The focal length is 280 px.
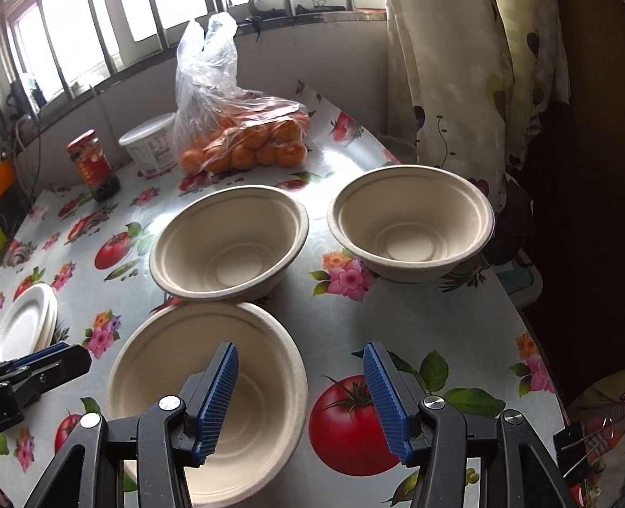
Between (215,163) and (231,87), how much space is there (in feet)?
0.380

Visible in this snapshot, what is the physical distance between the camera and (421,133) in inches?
15.88

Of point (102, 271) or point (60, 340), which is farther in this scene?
point (102, 271)

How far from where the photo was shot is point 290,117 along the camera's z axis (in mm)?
363

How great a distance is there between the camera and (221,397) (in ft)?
0.281

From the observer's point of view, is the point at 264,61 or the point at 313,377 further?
the point at 264,61

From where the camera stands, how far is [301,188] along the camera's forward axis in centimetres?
33.2

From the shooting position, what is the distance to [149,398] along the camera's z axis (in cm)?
14.9

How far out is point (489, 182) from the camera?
37.4cm

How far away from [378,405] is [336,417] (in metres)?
0.081

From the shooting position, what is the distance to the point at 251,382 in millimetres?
174

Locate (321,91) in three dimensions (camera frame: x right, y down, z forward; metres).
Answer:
(0.024, -0.375, 0.573)

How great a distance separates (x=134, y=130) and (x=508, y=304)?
1.974 feet

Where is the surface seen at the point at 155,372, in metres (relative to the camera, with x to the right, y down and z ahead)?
(-0.109, 0.081, 0.162)

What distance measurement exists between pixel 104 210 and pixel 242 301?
0.412 meters

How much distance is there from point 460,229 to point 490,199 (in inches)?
9.60

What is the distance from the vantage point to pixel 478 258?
8.28 inches

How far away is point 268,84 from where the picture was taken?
540 mm

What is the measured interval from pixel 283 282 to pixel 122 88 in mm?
624

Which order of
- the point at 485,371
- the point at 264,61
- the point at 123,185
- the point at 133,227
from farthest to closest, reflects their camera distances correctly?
the point at 264,61, the point at 123,185, the point at 133,227, the point at 485,371

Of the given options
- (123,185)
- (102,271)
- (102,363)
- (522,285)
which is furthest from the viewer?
(522,285)

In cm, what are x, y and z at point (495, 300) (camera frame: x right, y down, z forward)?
(14.5, 3.4, 18.7)
